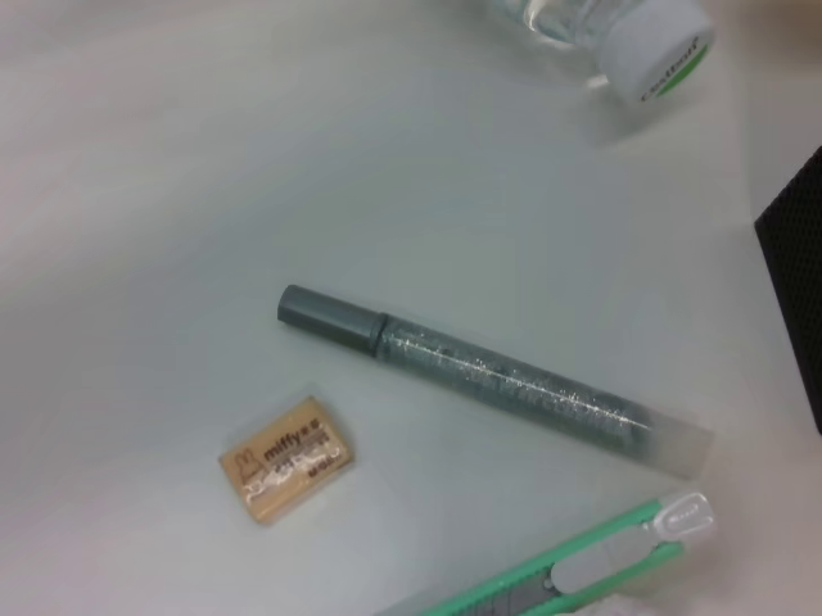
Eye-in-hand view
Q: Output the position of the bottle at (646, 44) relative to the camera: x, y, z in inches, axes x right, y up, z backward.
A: (2.6, 3.1, -9.1)
